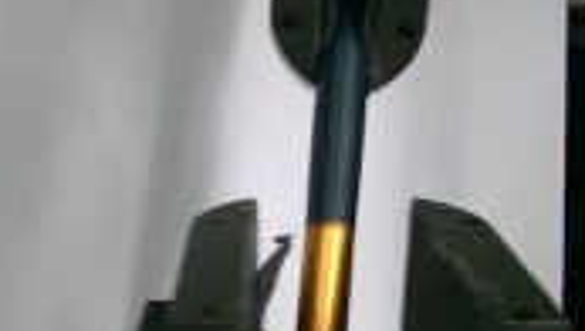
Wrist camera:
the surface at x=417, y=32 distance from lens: 0.113 m
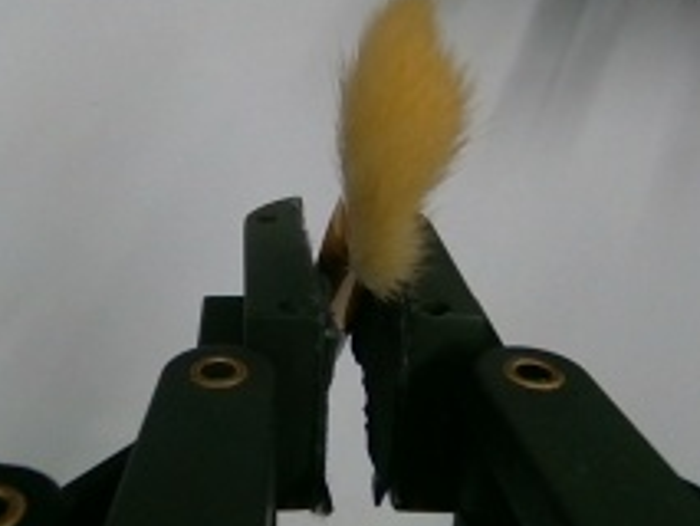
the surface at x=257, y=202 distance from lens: 0.284 m
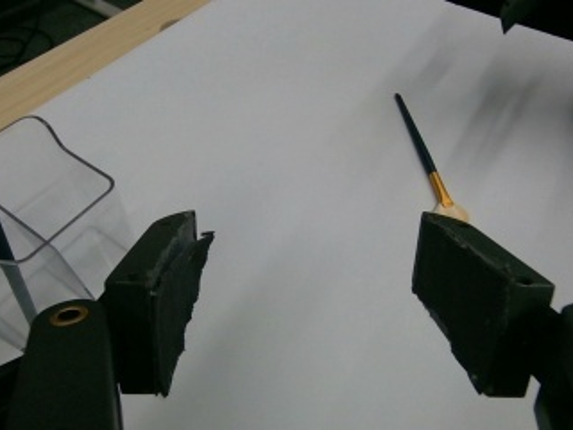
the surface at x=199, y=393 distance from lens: 0.219 m
